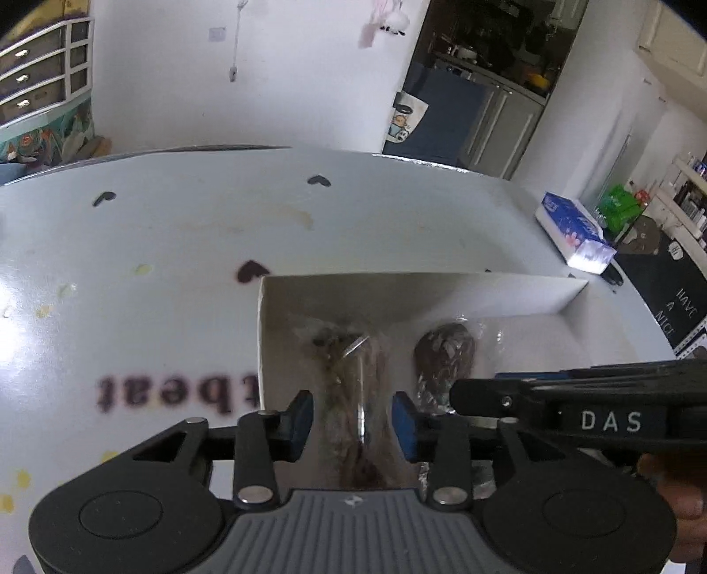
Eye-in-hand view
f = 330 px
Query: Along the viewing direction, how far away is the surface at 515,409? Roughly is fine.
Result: ~11 cm
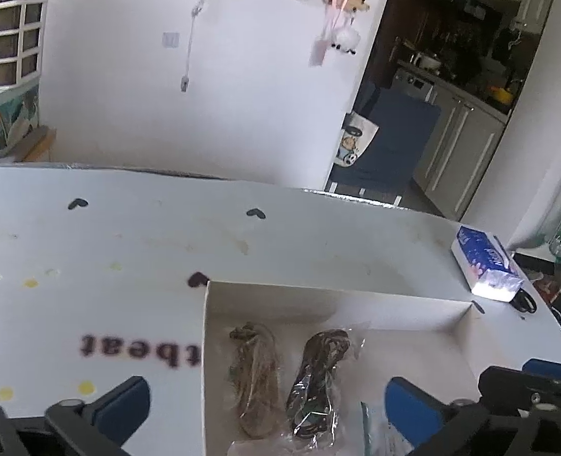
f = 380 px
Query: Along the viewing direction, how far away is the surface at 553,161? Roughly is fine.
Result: ~152 cm
